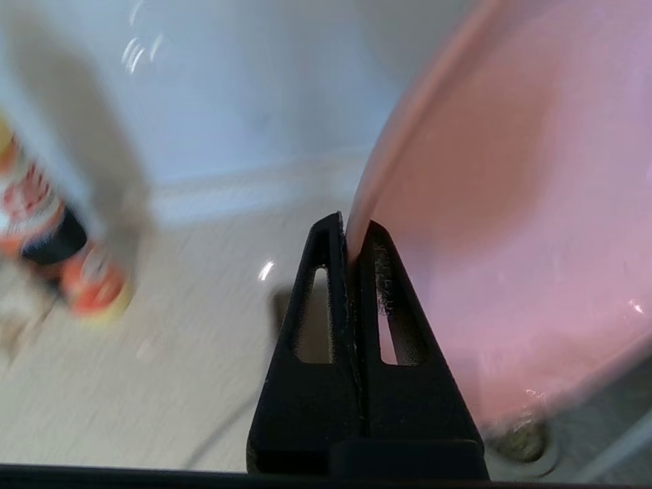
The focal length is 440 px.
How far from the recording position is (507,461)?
0.527m

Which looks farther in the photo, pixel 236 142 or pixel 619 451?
pixel 619 451

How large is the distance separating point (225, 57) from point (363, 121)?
0.457 feet

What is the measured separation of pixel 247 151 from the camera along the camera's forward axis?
1.358 ft

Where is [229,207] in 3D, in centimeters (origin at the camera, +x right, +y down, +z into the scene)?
(-10.3, -3.9, 46.4)

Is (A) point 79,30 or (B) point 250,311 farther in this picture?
(B) point 250,311

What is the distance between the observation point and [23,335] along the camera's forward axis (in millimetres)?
378

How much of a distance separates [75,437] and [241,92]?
12.18 inches

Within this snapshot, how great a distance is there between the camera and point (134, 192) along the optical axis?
0.422m

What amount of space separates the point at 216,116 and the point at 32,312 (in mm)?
246

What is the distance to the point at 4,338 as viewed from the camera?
37.6 cm

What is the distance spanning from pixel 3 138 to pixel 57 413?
22.4 cm

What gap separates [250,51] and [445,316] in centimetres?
26.0

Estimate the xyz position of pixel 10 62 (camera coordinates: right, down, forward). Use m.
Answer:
(-0.229, -0.132, 0.306)

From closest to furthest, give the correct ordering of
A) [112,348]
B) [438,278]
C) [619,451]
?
[438,278]
[112,348]
[619,451]

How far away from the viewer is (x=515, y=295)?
202 millimetres

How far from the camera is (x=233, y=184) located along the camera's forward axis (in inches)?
17.45

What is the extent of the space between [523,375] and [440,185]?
109mm

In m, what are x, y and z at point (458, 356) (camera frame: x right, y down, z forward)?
(0.057, 0.048, 0.194)

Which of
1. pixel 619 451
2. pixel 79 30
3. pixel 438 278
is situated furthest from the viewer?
pixel 619 451

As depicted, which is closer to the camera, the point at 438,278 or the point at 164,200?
the point at 438,278

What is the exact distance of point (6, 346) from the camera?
1.224ft

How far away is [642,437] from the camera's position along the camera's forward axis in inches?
20.93
